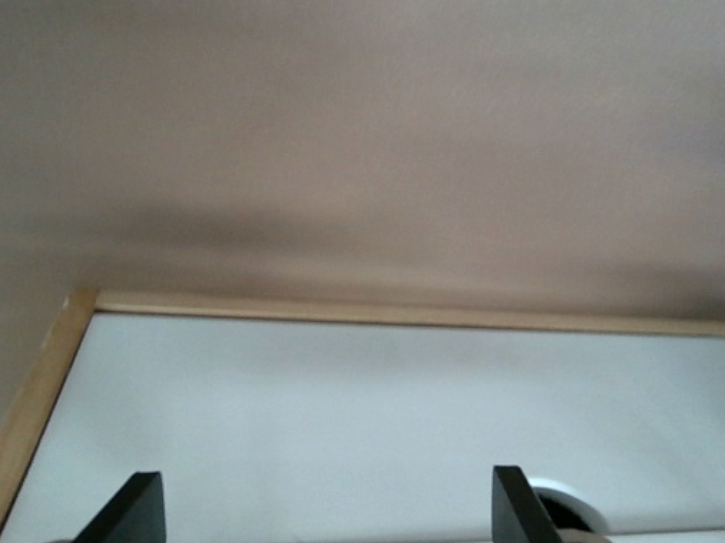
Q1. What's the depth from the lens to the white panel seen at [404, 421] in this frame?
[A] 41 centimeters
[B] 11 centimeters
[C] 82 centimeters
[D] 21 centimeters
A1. D

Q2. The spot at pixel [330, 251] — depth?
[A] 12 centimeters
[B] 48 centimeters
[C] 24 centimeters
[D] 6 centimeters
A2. C

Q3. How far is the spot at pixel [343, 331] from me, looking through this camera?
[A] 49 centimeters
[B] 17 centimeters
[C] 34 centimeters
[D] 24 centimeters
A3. D

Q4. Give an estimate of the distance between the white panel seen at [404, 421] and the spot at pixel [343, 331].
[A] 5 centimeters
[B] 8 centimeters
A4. A

